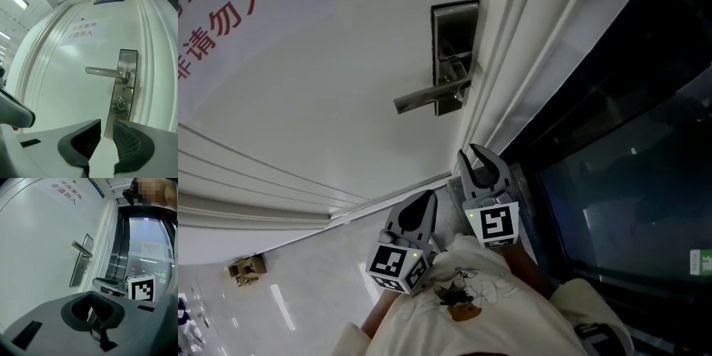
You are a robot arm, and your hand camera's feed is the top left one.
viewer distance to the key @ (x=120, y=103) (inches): 8
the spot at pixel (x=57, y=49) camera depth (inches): 17
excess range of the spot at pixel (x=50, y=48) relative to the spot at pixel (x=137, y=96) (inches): 12
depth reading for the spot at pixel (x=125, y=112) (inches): 8
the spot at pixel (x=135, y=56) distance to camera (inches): 8
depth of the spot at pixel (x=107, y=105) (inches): 9
